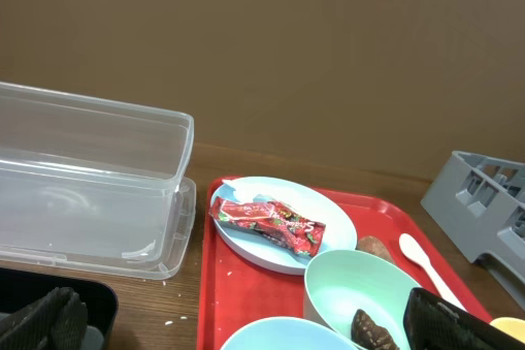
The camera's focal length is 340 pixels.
Along the gripper's pointing direction, the red tray at (250, 293) lies ahead of the fingertips by 0.174 m.
To reach the dark food scrap at (371, 336), the hand has to go right.
The up/down move of the end effector in its own frame that lines it up with the dark food scrap at (371, 336) is 0.165 m down.
The forward offset of the dark food scrap at (371, 336) from the gripper's fingertips along the tool axis is 0.127 m.
